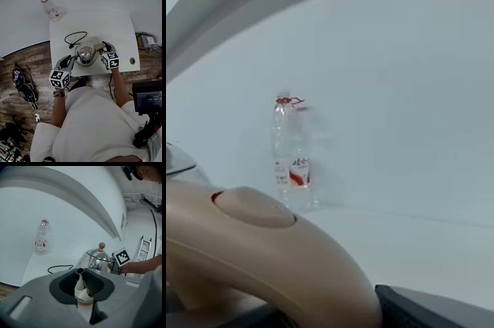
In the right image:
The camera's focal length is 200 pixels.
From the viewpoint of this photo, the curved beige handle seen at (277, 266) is 68 mm away.
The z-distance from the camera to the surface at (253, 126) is 657 mm.
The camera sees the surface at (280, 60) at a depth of 550 mm.
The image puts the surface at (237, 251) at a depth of 67 mm.
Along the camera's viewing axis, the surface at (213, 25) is 688 mm out.
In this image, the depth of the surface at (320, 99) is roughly 509 mm.
